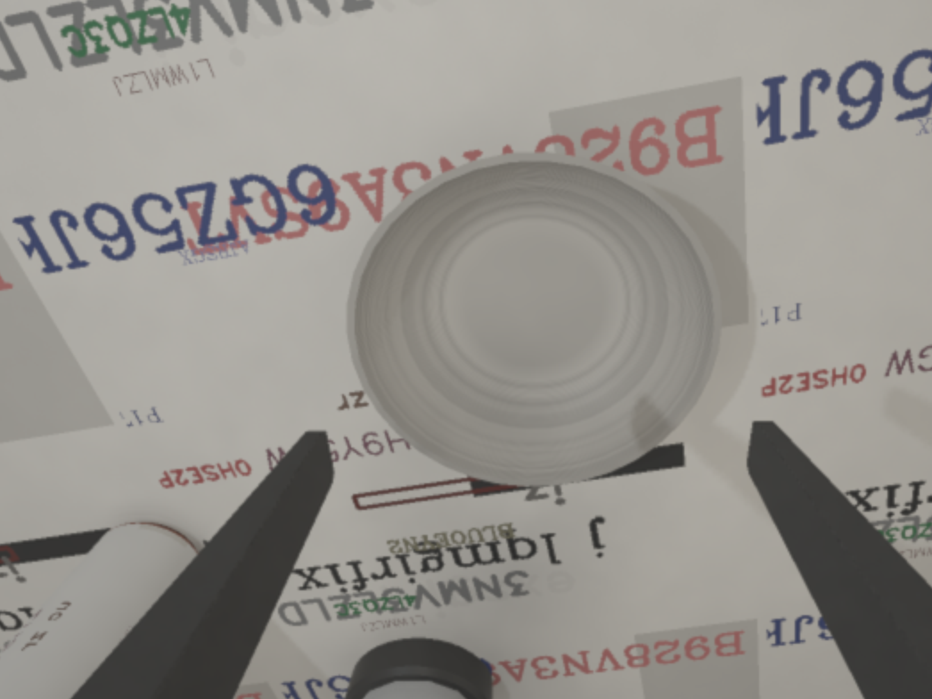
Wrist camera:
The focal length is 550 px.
Does the can @ (81,623) appear on the left or right relative to the tool tip?
=> I'd say left.
Is moving up or moving down in the wrist cam view what aims the gripper at the can @ (81,623)?
=> Move down in the image.
the depth at the can @ (81,623) in centimeters?
=> That's 24.1 cm.
How far away from the viewer does the bowl @ (533,320) sit in centimeters?
=> Roughly 24.5 cm.
